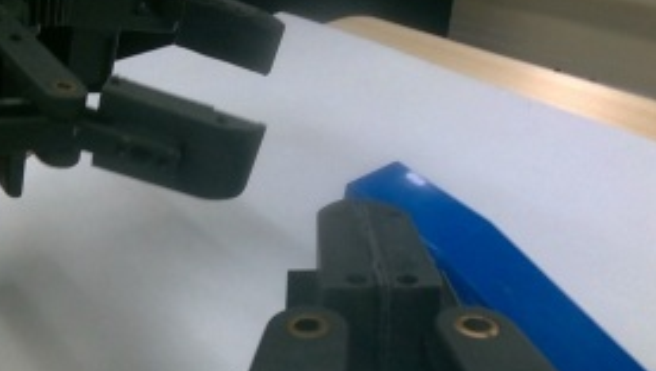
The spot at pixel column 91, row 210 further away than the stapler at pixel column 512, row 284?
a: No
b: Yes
b

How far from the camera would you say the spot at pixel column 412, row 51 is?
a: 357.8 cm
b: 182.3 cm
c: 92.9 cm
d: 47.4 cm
d

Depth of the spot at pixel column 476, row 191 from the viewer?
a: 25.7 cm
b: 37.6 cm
a

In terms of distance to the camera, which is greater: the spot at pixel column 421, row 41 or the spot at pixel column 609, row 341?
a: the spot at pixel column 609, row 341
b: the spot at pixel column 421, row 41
b

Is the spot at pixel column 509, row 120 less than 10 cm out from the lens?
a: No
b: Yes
a

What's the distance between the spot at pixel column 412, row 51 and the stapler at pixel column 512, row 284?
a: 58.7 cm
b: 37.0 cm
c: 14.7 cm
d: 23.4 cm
b

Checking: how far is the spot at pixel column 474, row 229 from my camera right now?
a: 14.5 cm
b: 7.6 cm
a

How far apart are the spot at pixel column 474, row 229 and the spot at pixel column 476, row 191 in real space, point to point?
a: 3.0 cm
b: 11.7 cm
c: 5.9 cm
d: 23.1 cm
b

